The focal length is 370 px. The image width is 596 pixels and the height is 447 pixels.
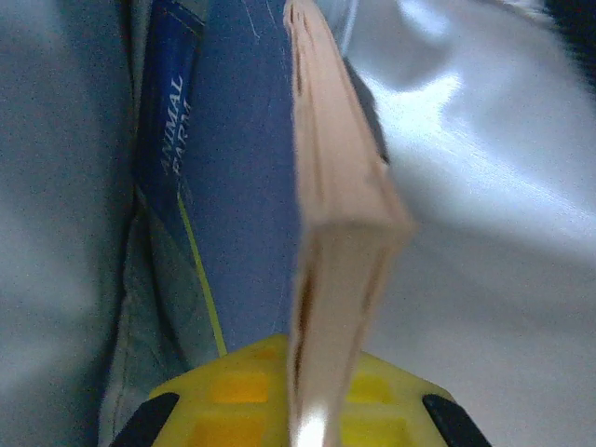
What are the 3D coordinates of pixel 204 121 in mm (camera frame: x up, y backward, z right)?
(45, -162, -41)

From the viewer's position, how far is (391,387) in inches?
2.65

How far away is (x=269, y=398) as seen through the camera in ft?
0.214

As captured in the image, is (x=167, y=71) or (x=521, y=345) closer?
(x=521, y=345)

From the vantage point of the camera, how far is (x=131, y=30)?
19.3 cm

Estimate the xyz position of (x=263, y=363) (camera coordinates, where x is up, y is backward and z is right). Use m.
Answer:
(-0.029, -0.076, -0.007)

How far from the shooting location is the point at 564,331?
11.9 centimetres

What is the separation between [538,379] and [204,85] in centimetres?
17.3

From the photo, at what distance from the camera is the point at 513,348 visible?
0.131m

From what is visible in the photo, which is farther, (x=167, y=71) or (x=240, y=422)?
(x=167, y=71)

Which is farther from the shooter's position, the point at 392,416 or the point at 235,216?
the point at 235,216

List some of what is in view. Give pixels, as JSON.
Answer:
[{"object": "book", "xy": [340, 187]}]

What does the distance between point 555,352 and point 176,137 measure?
18.0 centimetres

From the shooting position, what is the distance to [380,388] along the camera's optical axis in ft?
0.230

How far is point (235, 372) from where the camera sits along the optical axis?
0.072 meters

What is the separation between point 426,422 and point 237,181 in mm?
115

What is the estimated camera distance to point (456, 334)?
14.2cm

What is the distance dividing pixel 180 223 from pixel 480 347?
5.85 inches
